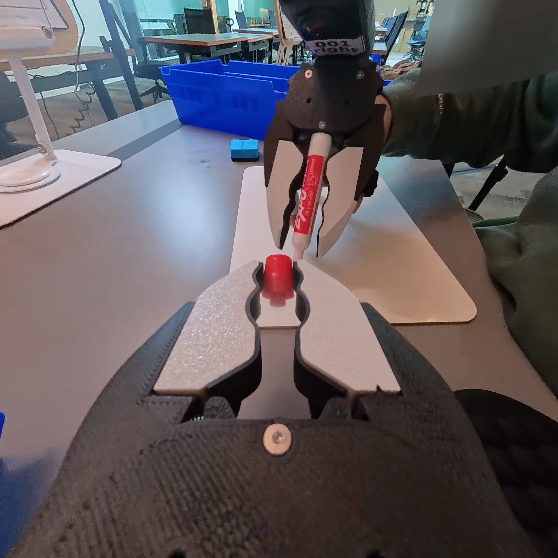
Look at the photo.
Compute the norm of the vector from the eraser at column 244, row 149 to the red cap at column 277, row 279.
[a] 24.8 cm [b] 37.5 cm [c] 56.9 cm [d] 86.2 cm
=> [b]
Check whether pixel column 449, row 415 lies at a greater depth than the eraser at column 244, row 149.
[a] No [b] Yes
=> [a]
What is the direct line distance between pixel column 401, row 190 and pixel column 333, row 298?
[a] 76.1 cm [b] 35.3 cm
=> [b]
